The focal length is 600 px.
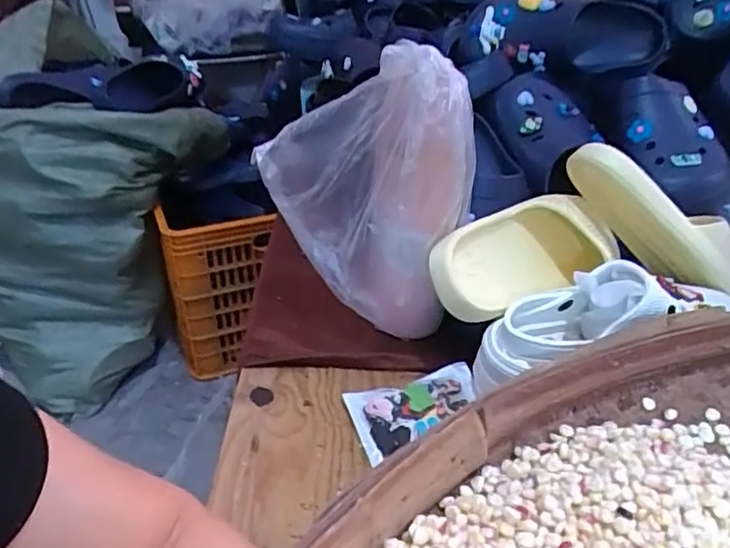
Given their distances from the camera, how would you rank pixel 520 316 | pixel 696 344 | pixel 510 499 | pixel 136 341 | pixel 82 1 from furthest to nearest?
1. pixel 82 1
2. pixel 136 341
3. pixel 520 316
4. pixel 696 344
5. pixel 510 499

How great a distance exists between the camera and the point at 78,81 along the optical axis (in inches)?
44.03

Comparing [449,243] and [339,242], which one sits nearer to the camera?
[449,243]

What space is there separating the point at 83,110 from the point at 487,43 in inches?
28.45

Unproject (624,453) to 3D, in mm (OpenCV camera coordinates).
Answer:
(178, 123, 411)

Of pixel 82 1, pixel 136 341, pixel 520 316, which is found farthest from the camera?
pixel 82 1

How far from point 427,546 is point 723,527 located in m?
0.180

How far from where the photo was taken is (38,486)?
20.6 cm

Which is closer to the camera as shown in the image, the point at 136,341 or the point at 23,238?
the point at 23,238

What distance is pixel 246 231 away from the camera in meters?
1.186

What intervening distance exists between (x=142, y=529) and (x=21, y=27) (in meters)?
1.215

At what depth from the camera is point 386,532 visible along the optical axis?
354 millimetres

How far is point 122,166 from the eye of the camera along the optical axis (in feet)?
3.592

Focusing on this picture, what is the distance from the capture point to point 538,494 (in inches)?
15.13

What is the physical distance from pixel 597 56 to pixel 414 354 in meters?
0.512

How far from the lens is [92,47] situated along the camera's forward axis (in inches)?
50.43

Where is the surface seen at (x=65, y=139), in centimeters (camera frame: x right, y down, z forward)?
(-53.1, -23.8, 106.1)

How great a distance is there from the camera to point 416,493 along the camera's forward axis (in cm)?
36.8

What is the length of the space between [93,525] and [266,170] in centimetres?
35.4

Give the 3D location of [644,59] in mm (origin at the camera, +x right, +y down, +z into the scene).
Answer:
(395, -303, 845)

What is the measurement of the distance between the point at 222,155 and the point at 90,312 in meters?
0.440

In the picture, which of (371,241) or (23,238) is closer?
(371,241)

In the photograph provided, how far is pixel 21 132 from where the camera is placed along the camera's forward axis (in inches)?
41.63
